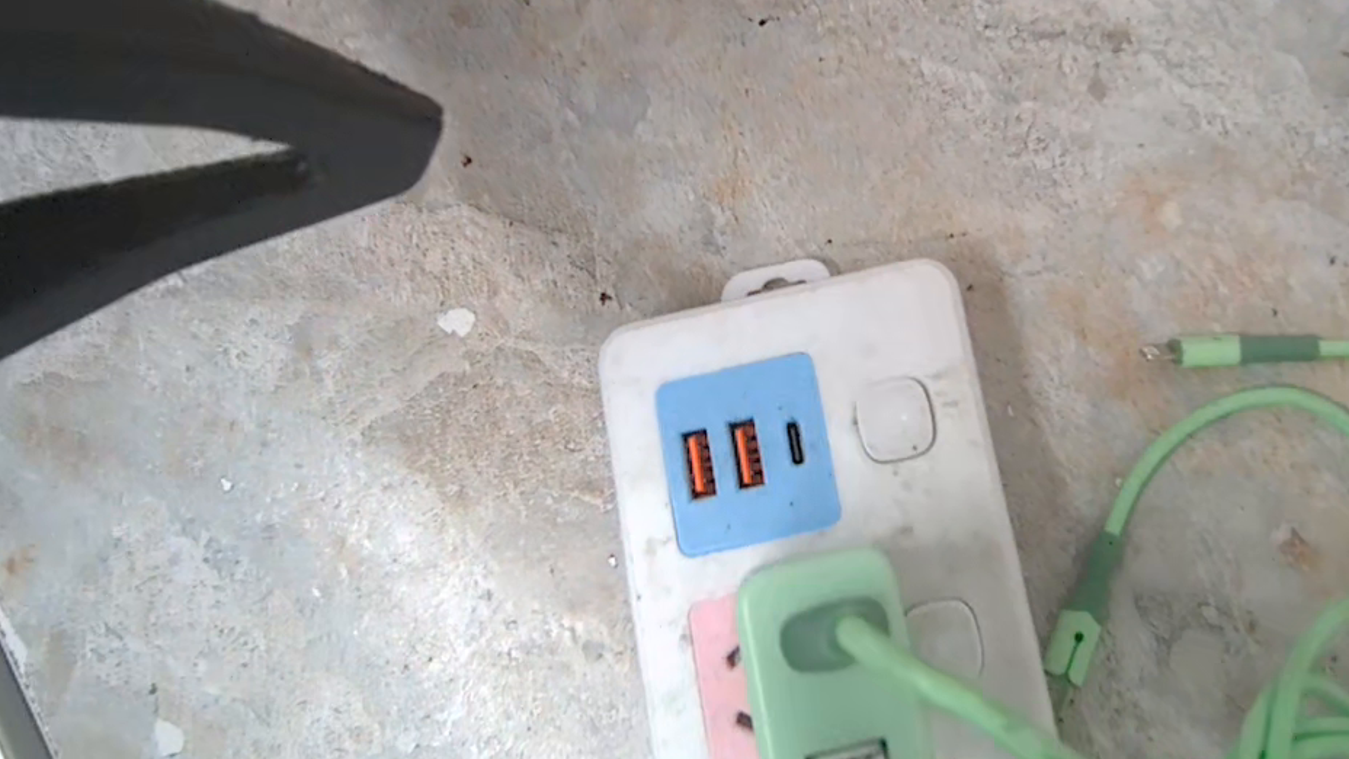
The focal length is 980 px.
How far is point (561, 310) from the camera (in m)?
0.242
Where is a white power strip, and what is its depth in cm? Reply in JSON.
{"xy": [922, 343], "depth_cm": 20.3}
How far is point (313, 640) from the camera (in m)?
0.231
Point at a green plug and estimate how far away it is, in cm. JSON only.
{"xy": [840, 707], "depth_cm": 14.7}
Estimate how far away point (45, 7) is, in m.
0.089
